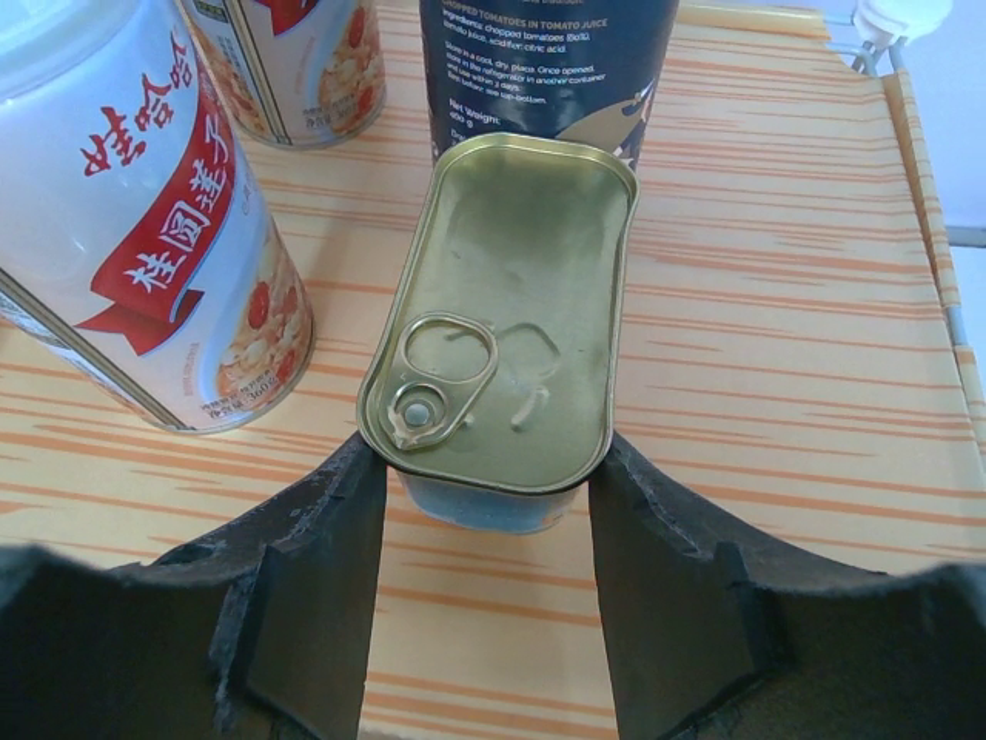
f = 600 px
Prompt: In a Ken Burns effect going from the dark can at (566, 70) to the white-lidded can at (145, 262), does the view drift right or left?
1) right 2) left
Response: 2)

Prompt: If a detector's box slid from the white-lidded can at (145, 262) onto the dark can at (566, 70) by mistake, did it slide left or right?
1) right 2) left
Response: 1)

